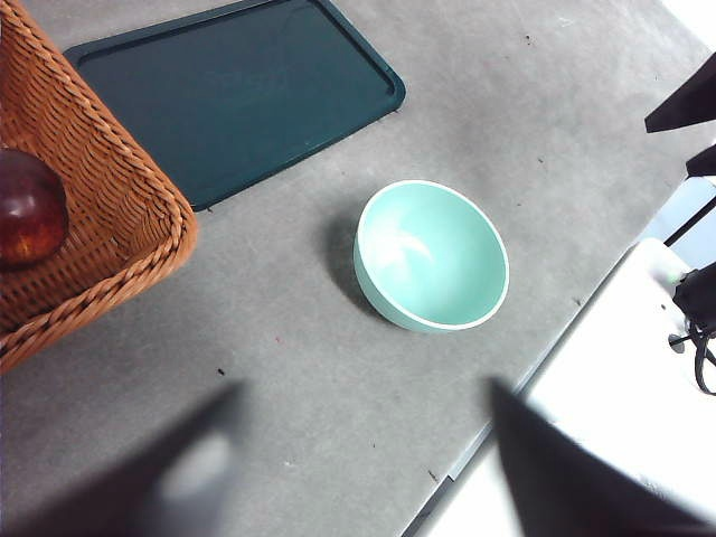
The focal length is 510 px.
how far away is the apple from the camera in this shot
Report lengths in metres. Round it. 0.27
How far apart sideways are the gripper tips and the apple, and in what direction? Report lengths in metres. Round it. 0.18 to the left
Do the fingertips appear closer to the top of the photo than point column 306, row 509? yes
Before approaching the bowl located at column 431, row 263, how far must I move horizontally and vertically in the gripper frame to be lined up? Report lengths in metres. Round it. 0.05 to the right, 0.07 down
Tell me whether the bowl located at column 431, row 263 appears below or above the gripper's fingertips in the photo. above
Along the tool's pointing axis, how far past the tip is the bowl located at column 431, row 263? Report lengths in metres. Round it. 0.30
